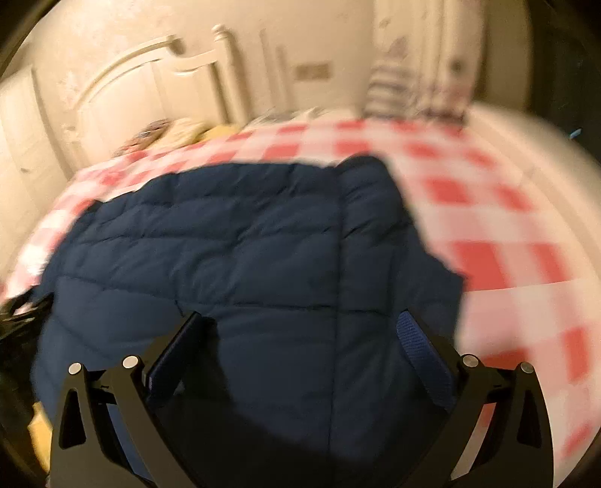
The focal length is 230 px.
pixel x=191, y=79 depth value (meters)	0.85
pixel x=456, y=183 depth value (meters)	0.25
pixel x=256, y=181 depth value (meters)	0.19
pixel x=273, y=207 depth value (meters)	0.17
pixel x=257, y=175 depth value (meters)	0.19
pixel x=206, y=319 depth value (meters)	0.12
